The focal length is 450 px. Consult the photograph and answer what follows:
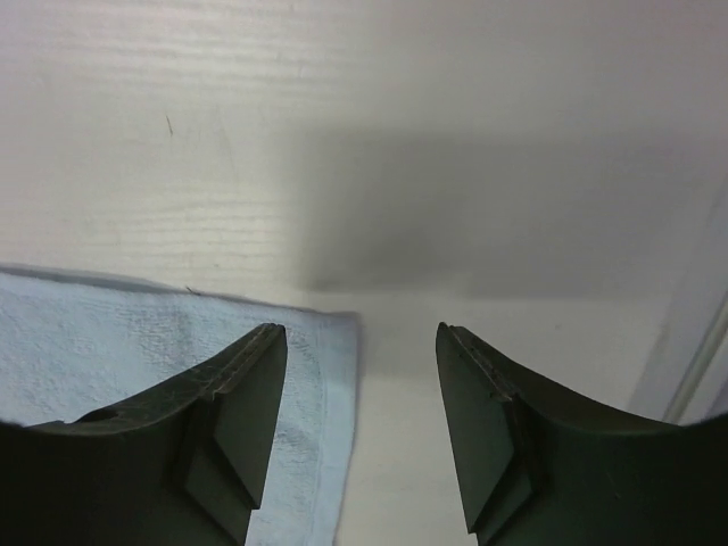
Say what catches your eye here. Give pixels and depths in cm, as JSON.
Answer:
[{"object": "raised rail", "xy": [694, 364], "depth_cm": 17.5}, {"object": "blue towel", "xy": [102, 331], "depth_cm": 18.0}]

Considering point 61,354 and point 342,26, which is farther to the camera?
point 61,354

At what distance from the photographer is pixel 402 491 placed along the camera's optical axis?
0.717 ft

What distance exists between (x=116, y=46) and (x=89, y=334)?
0.112 metres

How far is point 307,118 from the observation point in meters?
0.137

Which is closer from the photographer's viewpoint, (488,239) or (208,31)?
(208,31)

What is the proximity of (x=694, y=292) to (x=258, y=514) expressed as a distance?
8.80 inches

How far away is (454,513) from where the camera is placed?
225 mm

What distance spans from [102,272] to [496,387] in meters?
0.148

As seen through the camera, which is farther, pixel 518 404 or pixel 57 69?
pixel 57 69

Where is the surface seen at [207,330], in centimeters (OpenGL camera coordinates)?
(-6.1, -2.3, -17.7)

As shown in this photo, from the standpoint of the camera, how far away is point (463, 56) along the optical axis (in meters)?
0.127

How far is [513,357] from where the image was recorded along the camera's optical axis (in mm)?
176

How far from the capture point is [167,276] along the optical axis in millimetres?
166

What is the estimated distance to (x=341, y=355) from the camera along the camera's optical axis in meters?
0.180

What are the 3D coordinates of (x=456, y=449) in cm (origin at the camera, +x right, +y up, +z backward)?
(2.6, -4.9, -12.2)

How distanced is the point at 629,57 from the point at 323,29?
0.284ft

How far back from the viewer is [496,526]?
0.085 meters
